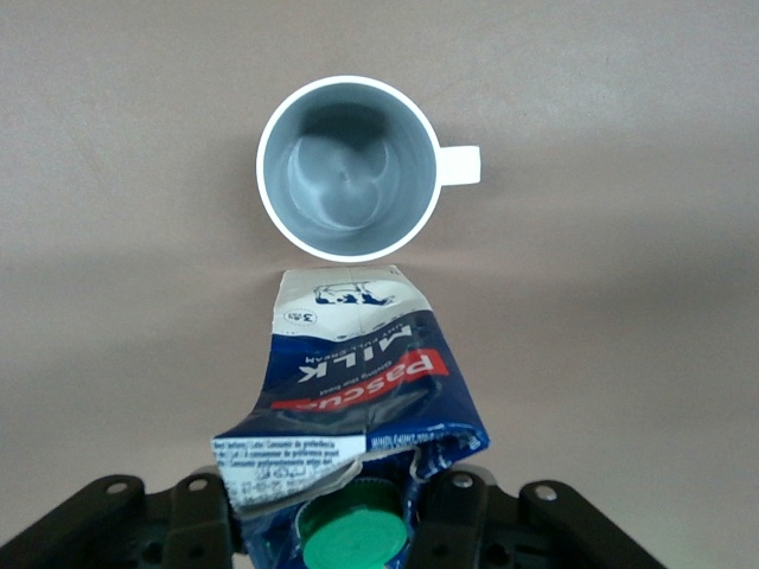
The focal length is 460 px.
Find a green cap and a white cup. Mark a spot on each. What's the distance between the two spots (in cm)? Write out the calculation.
Green cap: pixel (351, 528), depth ≈ 10.6 cm
White cup: pixel (354, 166), depth ≈ 28.7 cm
Offset across the image ≈ 13.3 cm
Depth offset = 28.7 - 10.6 = 18.1 cm
Total distance = √(offset across the image² + depth offset²) = √(13.3² + 18.1²) = 22.5 cm
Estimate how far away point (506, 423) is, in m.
0.343
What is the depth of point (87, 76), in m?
0.264
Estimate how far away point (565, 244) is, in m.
0.314
